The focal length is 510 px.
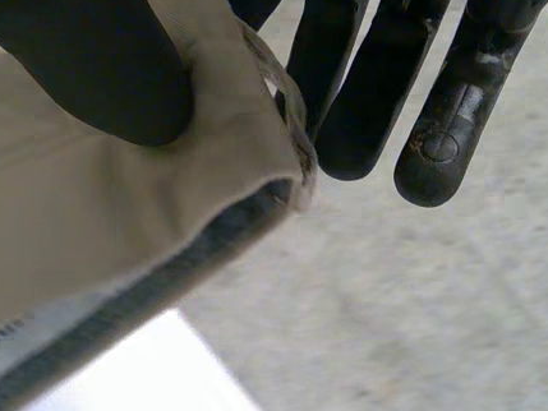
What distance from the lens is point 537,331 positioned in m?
0.535

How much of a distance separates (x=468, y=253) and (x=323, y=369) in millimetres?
206

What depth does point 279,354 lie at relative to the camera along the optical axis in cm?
58.2

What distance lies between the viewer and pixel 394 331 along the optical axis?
0.560m

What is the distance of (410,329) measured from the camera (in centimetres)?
55.7

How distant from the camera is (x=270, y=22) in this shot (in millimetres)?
563

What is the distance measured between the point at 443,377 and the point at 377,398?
77 millimetres

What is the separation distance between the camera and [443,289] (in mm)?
549

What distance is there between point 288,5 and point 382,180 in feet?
0.729

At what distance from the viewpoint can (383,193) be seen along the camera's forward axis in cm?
55.3

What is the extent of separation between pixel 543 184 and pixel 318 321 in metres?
0.282

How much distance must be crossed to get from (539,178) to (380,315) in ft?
0.737

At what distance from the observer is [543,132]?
0.523m

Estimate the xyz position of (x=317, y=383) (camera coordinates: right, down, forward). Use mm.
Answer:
(49, 202, 577)

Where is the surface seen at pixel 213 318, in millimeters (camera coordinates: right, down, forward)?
(-70, 132, 591)

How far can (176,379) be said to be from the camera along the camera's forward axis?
505 millimetres

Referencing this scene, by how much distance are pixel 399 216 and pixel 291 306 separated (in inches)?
6.22

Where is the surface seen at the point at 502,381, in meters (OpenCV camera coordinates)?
(0.247, 0.190, 0.544)
